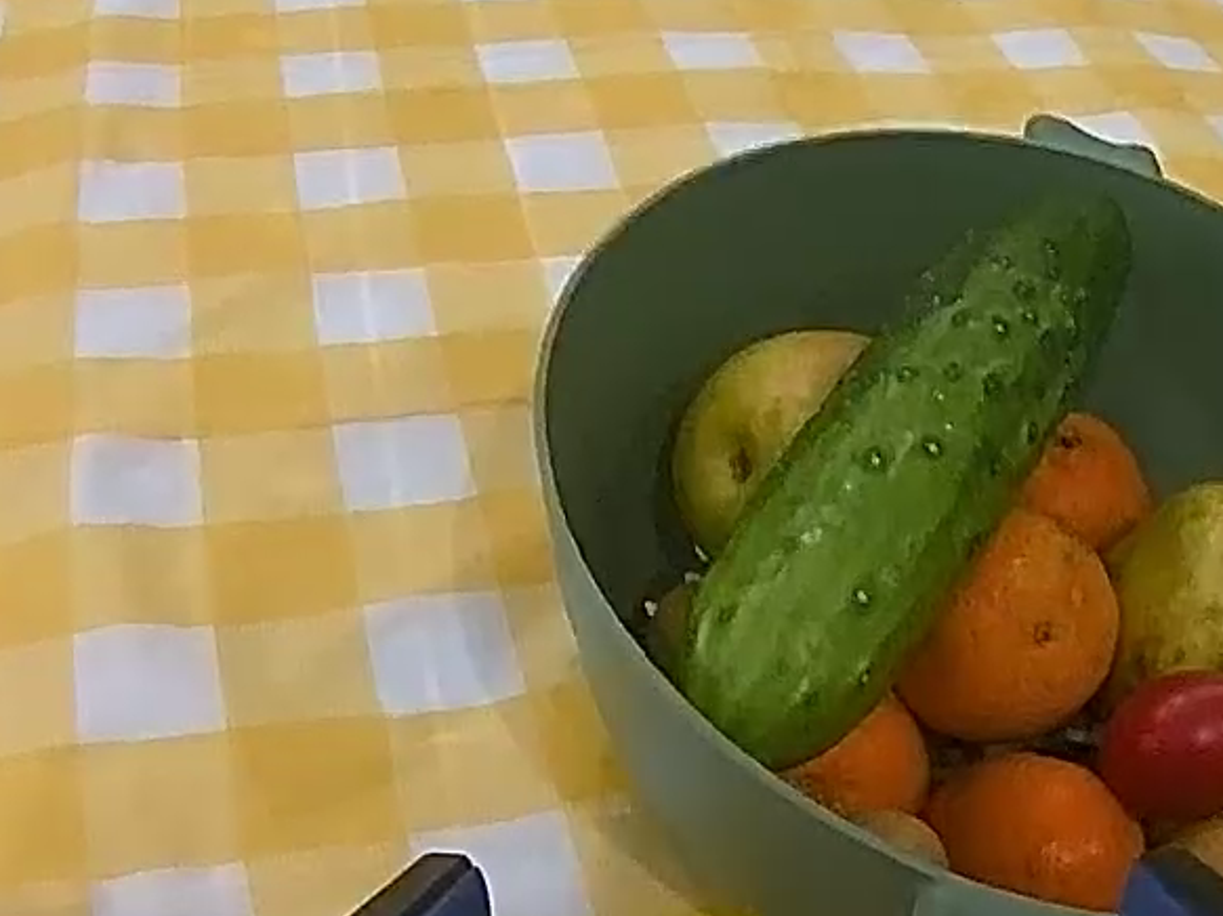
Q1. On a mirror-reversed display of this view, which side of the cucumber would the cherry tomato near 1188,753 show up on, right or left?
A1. left

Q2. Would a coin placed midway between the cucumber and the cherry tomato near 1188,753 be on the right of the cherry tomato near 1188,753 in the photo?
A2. no

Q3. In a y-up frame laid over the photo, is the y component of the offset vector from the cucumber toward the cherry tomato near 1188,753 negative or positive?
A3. negative

